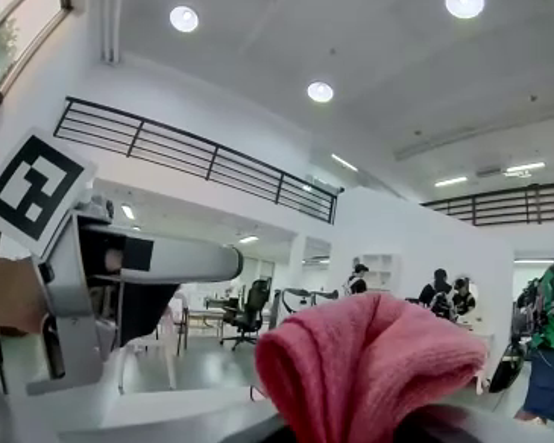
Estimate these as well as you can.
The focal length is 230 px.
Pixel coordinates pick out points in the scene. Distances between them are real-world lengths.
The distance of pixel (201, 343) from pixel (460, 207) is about 5.94 meters.
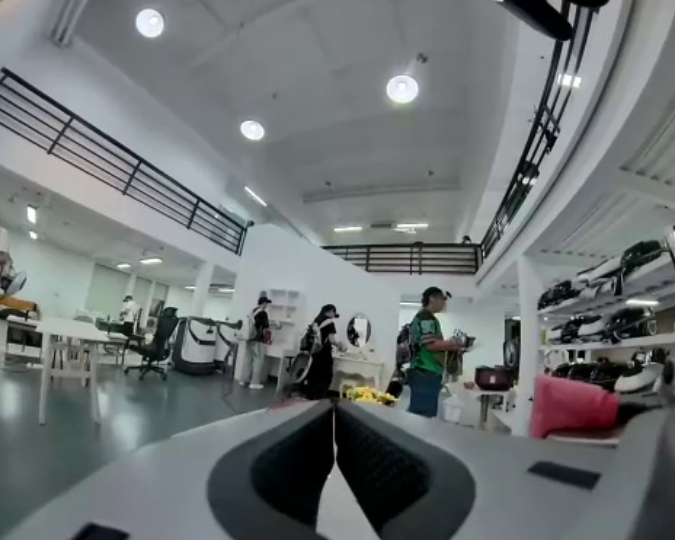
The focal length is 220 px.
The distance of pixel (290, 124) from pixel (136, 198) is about 3.60 meters.
